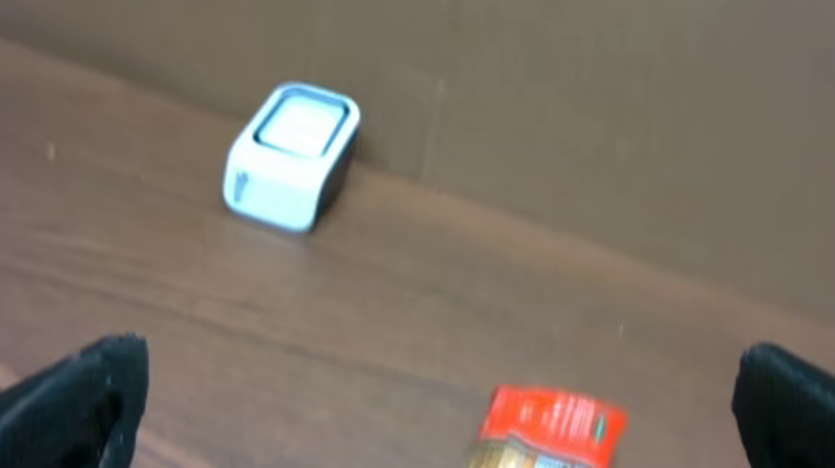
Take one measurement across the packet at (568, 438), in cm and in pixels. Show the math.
Real span ≈ 8.3 cm
Edge pixels: (478, 438), (618, 438)
Span in the image = 618 - 478 = 140 px
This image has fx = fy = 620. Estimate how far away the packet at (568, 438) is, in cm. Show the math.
Distance = focal length × real span / span in the image = 620 × 8.3 / 140 = 36.8 cm
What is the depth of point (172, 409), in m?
0.379
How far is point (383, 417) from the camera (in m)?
0.406
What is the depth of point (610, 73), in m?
0.594
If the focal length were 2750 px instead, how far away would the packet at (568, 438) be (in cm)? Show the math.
Distance = focal length × real span / span in the image = 2750 × 8.3 / 140 = 163.0 cm
